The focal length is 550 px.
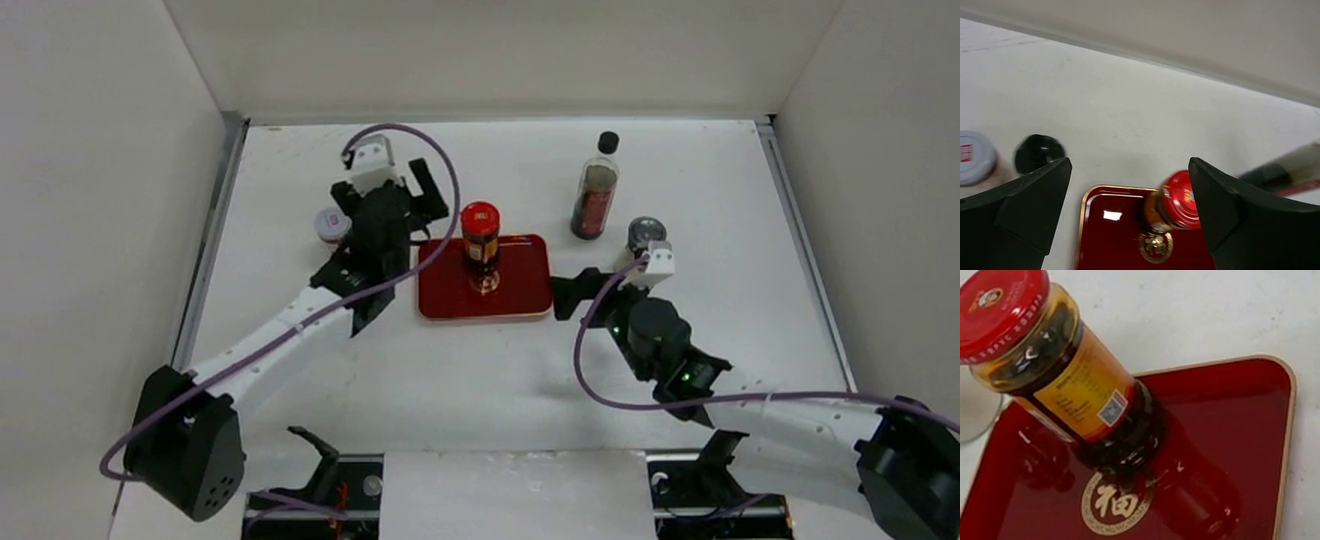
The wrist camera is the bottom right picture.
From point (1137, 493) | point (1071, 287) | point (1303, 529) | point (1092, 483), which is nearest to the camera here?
point (1303, 529)

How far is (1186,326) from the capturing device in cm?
41.4

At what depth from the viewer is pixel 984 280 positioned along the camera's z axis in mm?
298

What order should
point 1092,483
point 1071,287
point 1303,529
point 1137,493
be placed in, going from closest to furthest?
point 1303,529 < point 1137,493 < point 1092,483 < point 1071,287

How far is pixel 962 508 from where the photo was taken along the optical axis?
15.67 inches

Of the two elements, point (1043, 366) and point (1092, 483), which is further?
point (1092, 483)

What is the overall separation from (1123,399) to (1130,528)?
3.11 inches

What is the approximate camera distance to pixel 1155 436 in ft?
1.156

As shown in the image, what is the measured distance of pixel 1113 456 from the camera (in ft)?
1.121

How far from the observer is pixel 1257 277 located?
1.328 feet

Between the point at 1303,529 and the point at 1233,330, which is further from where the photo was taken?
the point at 1233,330

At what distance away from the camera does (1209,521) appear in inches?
12.15

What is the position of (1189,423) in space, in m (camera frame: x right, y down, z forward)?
(0.032, 0.012, 0.358)

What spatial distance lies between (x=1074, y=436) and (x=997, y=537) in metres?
0.118

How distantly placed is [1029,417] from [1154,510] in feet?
0.486

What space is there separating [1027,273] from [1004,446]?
181 mm

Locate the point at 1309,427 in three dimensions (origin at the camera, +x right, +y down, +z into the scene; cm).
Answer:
(9.8, 1.3, 31.3)

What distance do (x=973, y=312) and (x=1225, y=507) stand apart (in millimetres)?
167

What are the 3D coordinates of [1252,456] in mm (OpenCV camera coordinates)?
(66, 30, 318)

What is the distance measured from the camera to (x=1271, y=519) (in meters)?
0.288

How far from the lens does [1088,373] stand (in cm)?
30.4

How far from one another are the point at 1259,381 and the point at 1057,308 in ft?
0.427

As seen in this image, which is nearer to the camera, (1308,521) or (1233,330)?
(1308,521)
